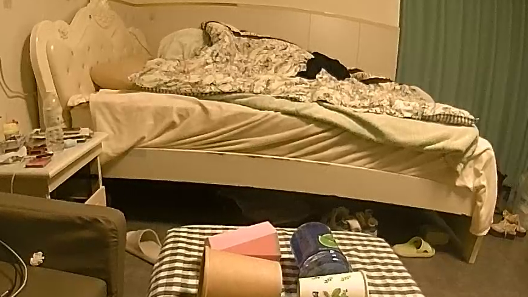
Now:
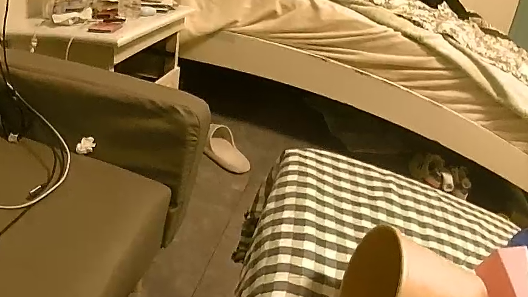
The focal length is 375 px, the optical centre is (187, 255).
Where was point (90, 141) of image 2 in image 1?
[40, 255]
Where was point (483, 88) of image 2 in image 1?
[361, 135]
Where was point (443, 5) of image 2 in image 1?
[322, 72]
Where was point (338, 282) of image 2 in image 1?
[196, 294]
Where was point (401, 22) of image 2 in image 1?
[279, 103]
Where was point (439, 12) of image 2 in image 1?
[316, 81]
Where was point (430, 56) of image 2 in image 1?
[309, 124]
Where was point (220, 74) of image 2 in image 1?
[139, 186]
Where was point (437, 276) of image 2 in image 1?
[232, 264]
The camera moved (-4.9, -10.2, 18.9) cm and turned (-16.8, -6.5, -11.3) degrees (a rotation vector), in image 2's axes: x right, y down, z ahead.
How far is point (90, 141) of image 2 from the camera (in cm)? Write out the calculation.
In image 1: (40, 255)
Lens distortion: too large to triangulate
Estimated depth ≈ 68.2 cm
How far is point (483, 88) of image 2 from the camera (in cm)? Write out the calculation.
In image 1: (361, 135)
Lens distortion: too large to triangulate
Estimated depth ≈ 85.9 cm
